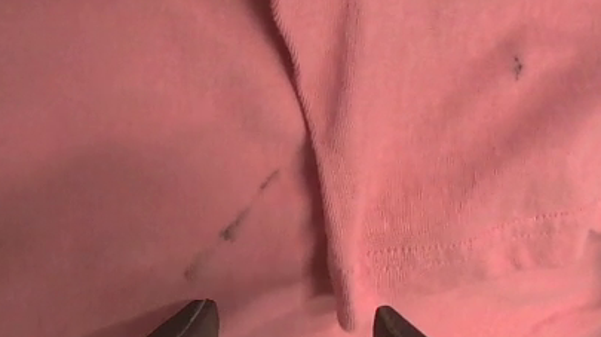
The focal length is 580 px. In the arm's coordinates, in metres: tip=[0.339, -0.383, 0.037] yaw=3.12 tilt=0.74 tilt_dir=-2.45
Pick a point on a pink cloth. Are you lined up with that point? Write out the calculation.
Pink cloth: pixel (299, 106)
Where the gripper would land if lowered vertically: (263, 296)
Gap right in the image ≈ 0.010 m
Gap up in the image ≈ 0.050 m
Image right, in the arm's axes = (cos(yaw), sin(yaw)) = (cos(3.12), sin(3.12)) = (-1.000, 0.022)
Image up, in the arm's axes = (-sin(yaw), cos(yaw)) = (-0.022, -1.000)
Move = gap right × image right + gap up × image up = 0.010 × (-1.000, 0.022) + 0.050 × (-0.022, -1.000) = (-0.011, -0.050) m
New position = tip + move = (0.339, -0.383) + (-0.011, -0.050) = (0.328, -0.433) m
Distance to move = √((-0.011)² + (-0.050)²) = 0.051 m
Lined up (within 0.02 m)? 0.051 ≥ 0.02, so no
